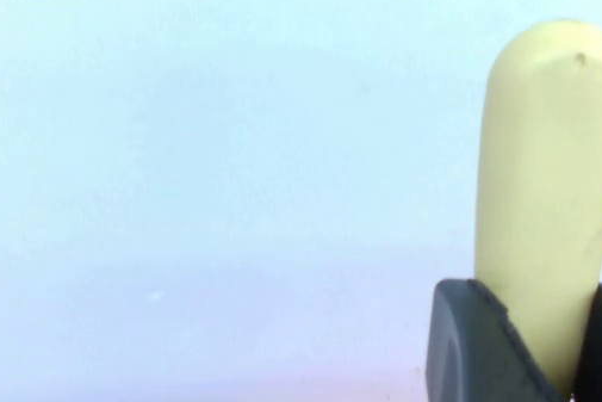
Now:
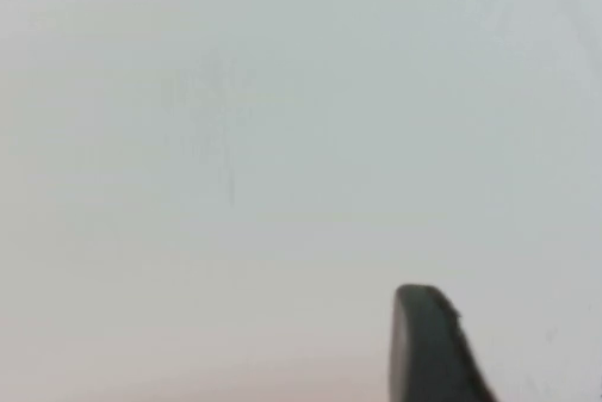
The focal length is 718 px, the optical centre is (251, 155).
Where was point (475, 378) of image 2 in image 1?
on the gripper
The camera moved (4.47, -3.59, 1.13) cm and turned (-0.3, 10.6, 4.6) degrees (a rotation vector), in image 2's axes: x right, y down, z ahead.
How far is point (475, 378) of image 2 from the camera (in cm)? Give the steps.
Same point in image 1: it moves with the camera, so can't triangulate
Estimated depth ≈ 8.3 cm
